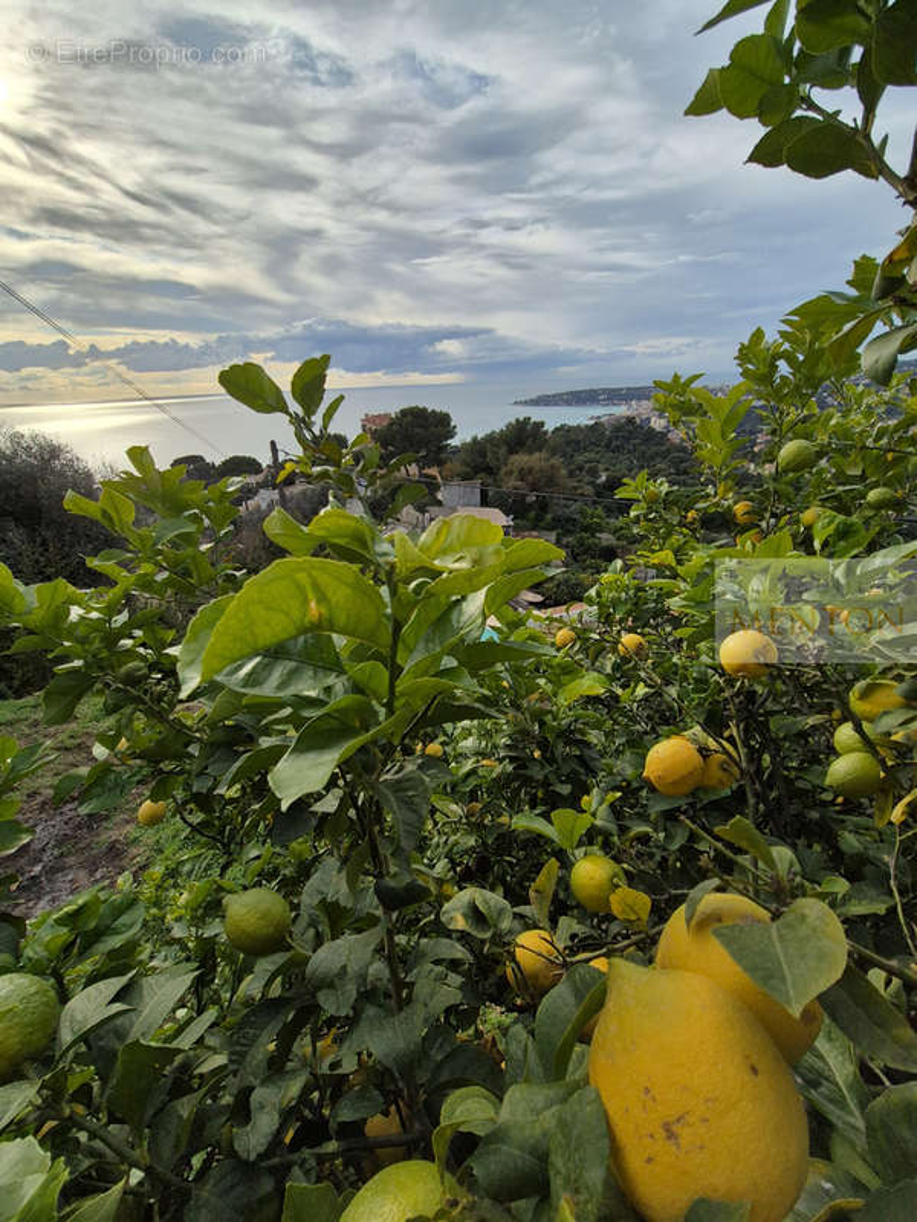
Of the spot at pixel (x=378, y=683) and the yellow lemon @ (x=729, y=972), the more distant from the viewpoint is the spot at pixel (x=378, y=683).
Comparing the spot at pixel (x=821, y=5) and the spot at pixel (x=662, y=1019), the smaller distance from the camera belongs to the spot at pixel (x=662, y=1019).
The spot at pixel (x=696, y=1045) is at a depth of 24 cm.
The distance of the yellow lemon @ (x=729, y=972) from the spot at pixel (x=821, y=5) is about 49 cm.
